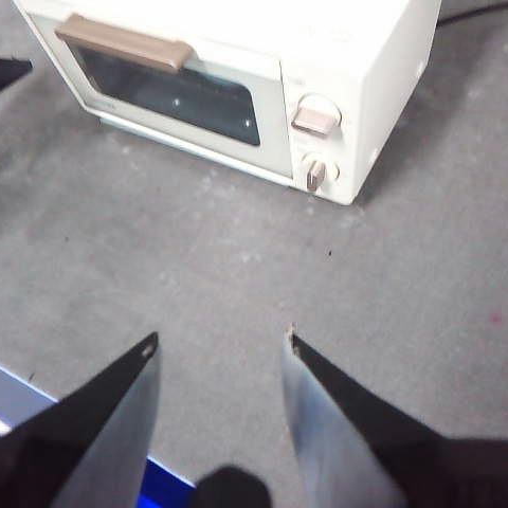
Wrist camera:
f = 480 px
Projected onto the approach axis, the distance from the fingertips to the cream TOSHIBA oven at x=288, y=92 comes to 28 cm.
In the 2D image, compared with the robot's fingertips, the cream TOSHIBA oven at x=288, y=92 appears higher.
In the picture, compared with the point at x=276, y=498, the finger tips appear higher.
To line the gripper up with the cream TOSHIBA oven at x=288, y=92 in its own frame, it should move 5 cm right and 5 cm up.
